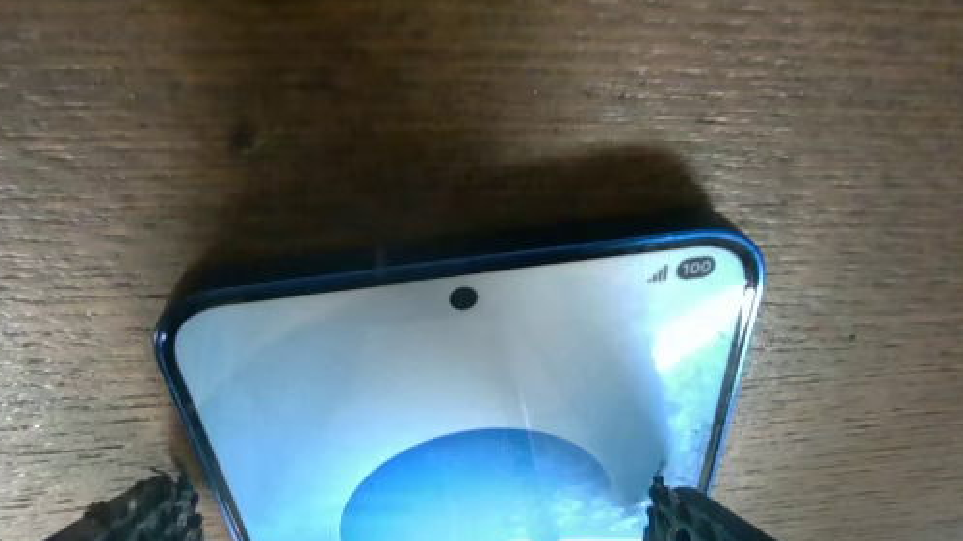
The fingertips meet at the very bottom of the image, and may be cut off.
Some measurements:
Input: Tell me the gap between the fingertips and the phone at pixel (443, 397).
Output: 0.9 inches
